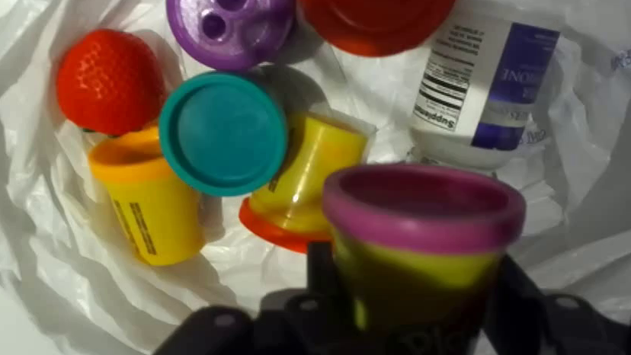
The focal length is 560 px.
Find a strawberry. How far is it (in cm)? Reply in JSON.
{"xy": [109, 83], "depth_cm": 22.9}
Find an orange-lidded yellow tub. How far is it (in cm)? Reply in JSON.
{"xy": [158, 207], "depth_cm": 24.8}
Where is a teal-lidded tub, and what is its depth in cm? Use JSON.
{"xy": [223, 134], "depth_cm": 22.2}
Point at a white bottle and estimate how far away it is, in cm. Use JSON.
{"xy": [478, 86], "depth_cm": 21.2}
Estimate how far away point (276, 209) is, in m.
0.239
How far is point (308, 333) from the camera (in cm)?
11.3
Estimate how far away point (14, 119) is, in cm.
23.9
